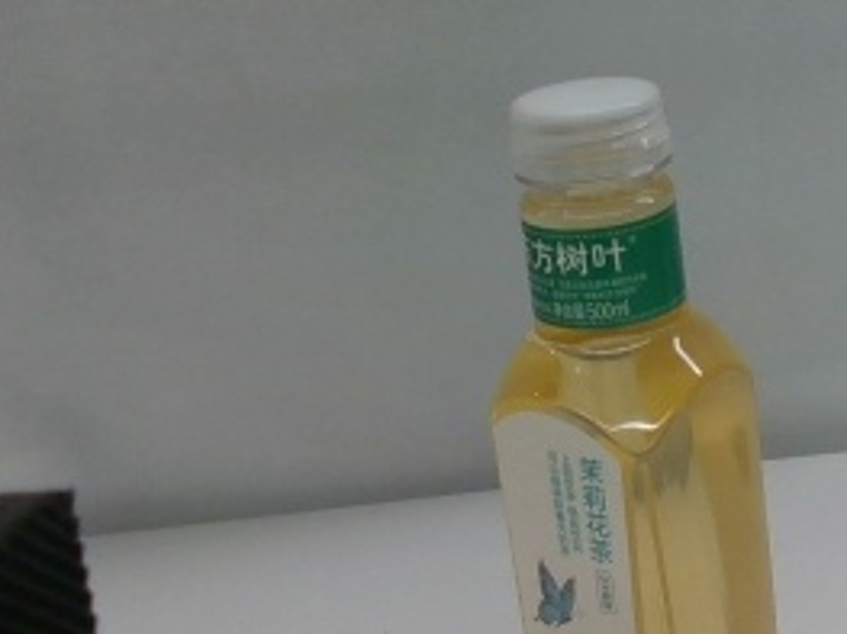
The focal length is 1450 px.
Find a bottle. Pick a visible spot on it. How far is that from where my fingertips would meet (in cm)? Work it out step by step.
Where the fingertips would meet: pixel (714, 595), depth ≈ 11.9 cm
Bottle: pixel (623, 416), depth ≈ 35.5 cm
Forward = object depth - fingertip depth = 35.5 - 11.9 = 23.6 cm
Right of the fingertips ≈ -0.8 cm
Down from the fingertips ≈ 2.0 cm
Distance = sqrt(forward^2 + right^2 + down^2) = sqrt(23.6^2 + (-0.8)^2 + 2.0^2) = 23.7 cm
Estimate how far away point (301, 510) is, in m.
0.63
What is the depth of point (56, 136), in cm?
57.1
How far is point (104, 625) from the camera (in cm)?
54.8
